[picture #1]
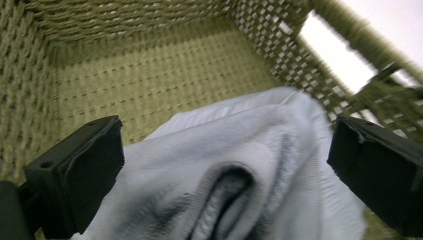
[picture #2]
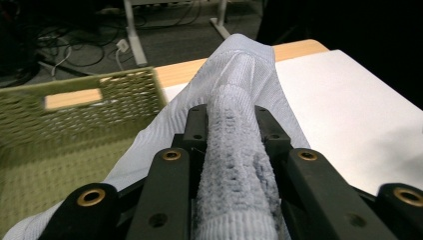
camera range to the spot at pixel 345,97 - 53 centimeters
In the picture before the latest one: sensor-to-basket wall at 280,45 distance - 24 centimeters
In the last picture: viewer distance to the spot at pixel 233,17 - 217 centimeters
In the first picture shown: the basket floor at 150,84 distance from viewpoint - 26 centimeters
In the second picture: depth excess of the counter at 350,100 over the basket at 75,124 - 16 centimeters
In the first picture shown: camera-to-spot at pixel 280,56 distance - 25 centimeters
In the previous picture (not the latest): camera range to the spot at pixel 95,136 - 7 centimeters
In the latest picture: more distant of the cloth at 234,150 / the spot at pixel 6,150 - the spot at pixel 6,150
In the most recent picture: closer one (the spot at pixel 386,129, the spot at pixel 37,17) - the spot at pixel 386,129
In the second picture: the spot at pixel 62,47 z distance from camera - 157 centimeters
